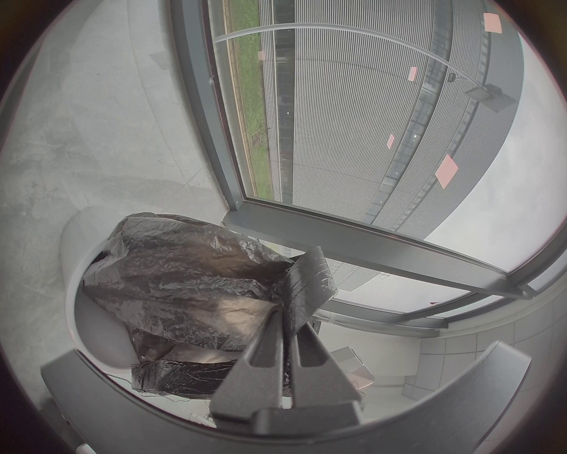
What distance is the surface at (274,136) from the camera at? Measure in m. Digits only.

0.453

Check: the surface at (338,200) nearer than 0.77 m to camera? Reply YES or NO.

YES

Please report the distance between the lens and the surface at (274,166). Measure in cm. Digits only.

55.1

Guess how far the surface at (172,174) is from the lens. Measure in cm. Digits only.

36.6

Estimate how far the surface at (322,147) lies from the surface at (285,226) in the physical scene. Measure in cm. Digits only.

34.2

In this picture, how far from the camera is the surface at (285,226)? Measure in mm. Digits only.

645

